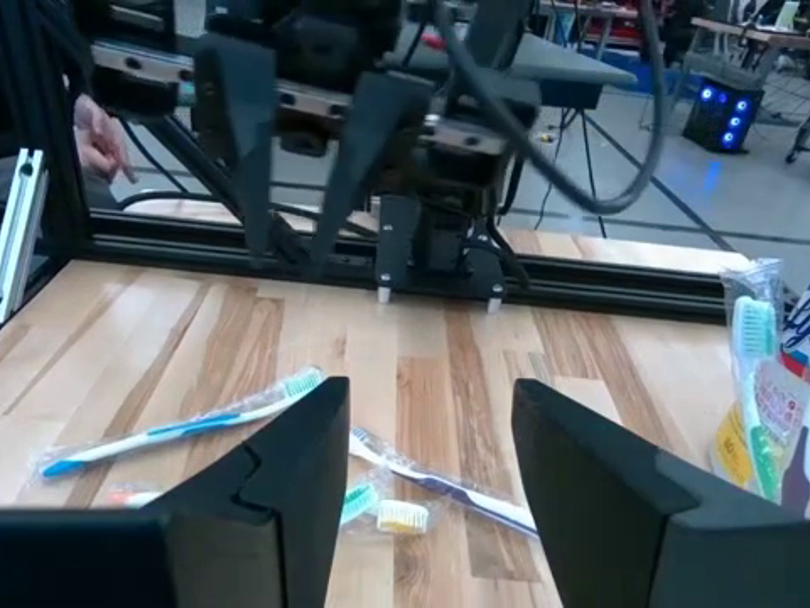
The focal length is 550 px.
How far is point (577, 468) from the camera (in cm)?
7.6
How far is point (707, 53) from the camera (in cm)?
454.9
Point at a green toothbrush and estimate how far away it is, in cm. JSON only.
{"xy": [753, 313], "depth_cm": 26.2}
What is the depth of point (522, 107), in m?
0.221
